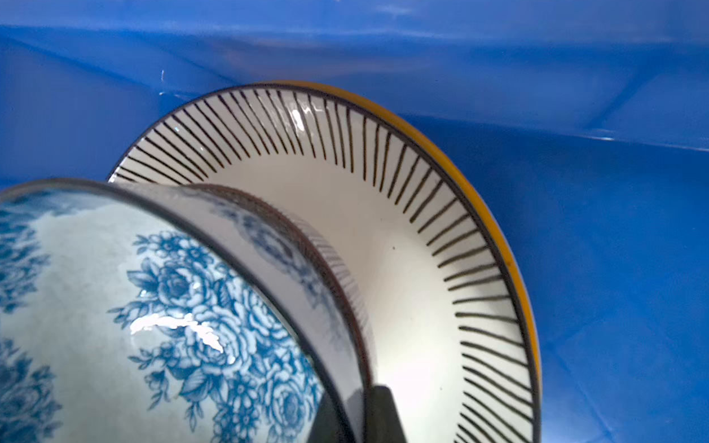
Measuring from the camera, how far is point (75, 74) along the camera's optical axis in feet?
0.639

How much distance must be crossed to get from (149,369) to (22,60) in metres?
0.150

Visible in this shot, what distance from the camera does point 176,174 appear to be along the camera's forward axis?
0.171m

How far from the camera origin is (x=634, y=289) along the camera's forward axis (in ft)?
0.489

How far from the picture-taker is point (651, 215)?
14.5 cm

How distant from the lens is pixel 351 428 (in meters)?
0.077

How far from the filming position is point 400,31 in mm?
86

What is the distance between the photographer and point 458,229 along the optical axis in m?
0.122

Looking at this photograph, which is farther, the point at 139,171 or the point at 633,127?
the point at 139,171

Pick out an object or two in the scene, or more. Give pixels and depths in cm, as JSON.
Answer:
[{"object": "binned striped plate", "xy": [431, 268], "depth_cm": 14.4}]

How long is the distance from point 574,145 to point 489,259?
74 millimetres

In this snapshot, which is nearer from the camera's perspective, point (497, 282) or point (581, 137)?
point (497, 282)

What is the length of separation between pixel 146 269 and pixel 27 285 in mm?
30

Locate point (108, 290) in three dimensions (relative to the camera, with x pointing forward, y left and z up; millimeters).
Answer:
(128, 81, -21)

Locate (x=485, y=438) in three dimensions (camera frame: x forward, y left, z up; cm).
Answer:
(13.1, -4.3, -6.6)

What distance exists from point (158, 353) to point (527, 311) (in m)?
0.127

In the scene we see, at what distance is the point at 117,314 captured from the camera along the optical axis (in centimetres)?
13.3

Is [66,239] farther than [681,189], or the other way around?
[681,189]
